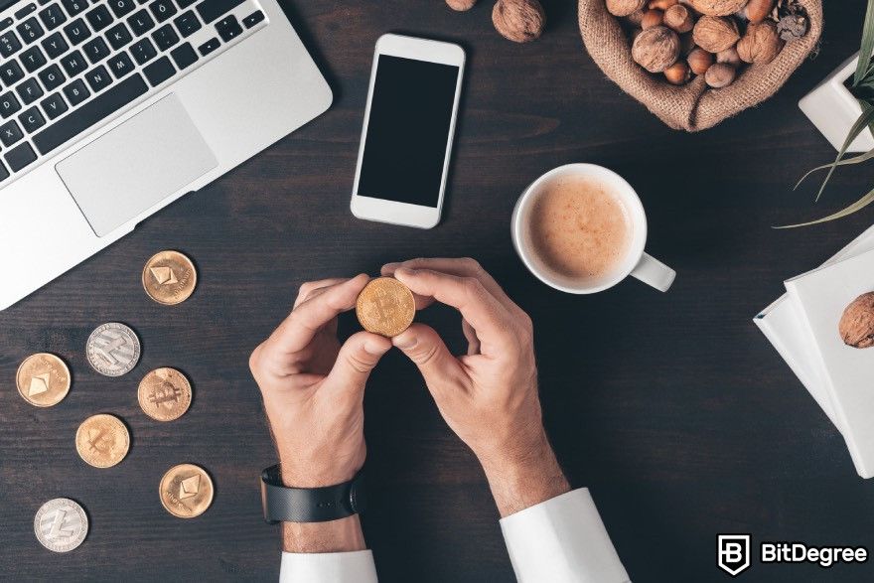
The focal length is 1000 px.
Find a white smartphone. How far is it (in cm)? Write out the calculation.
Position in the image: (408, 130)
Edge pixels: (394, 223), (422, 39)
Span in the image = √((422 - 394)² + (223 - 39)²) = 186 px
True span ≈ 13.7 cm
Distance from the camera = focal length × true span / span in the image = 1000 × 13.7 / 186 = 73.7 cm
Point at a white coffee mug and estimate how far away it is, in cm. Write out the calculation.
Position in the image: (627, 263)
Edge pixels: (517, 202), (674, 275)
Span in the image = √((674 - 517)² + (275 - 202)²) = 173 px
True span ≈ 12.0 cm
Distance from the camera = focal length × true span / span in the image = 1000 × 12.0 / 173 = 69.4 cm
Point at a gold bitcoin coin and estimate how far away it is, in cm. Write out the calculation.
Position in the image: (385, 307)
Edge pixels: (357, 301), (415, 313)
Span in the image = √((415 - 357)² + (313 - 301)²) = 59 px
True span ≈ 3.9 cm
Distance from the camera = focal length × true span / span in the image = 1000 × 3.9 / 59 = 66.1 cm
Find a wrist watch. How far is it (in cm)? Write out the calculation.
Position in the image: (309, 500)
Edge pixels: (261, 499), (364, 501)
Span in the image = √((364 - 261)² + (501 - 499)²) = 103 px
True span ≈ 7.4 cm
Distance from the camera = focal length × true span / span in the image = 1000 × 7.4 / 103 = 71.8 cm
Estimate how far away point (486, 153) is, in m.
0.742
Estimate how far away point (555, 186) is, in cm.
70.0
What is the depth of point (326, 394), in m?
0.678
